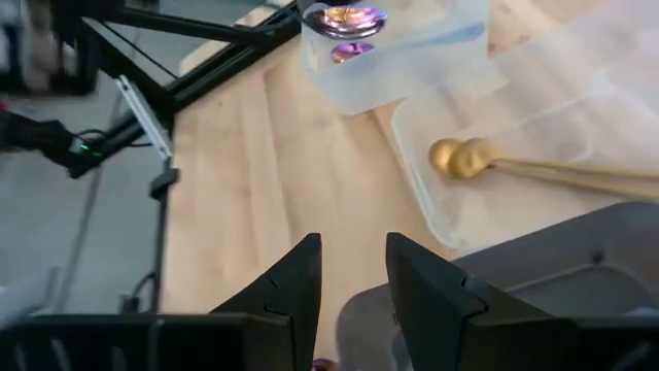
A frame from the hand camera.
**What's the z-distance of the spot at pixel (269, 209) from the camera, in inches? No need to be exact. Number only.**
16

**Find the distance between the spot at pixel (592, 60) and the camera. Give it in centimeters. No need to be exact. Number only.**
31

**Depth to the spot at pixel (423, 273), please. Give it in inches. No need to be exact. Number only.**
3

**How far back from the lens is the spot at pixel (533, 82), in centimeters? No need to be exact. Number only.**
33

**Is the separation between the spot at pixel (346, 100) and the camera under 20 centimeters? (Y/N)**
N

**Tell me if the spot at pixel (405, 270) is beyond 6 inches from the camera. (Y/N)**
N

